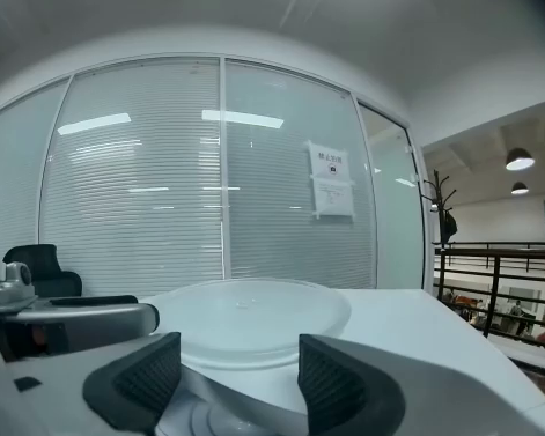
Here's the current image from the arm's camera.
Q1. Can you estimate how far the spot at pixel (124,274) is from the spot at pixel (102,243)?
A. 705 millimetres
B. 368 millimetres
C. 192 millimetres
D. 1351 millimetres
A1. C.

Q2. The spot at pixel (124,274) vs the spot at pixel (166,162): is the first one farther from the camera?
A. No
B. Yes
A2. A.

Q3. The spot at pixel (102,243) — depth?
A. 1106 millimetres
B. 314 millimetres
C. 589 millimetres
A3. C.

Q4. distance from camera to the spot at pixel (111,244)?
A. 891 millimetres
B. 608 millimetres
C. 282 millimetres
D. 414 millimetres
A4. B.

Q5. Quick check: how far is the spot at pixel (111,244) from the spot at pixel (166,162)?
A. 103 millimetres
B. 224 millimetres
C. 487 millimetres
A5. C.

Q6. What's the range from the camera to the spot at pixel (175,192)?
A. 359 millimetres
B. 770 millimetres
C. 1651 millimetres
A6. B.

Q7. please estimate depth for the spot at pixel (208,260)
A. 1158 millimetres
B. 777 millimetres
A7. B.

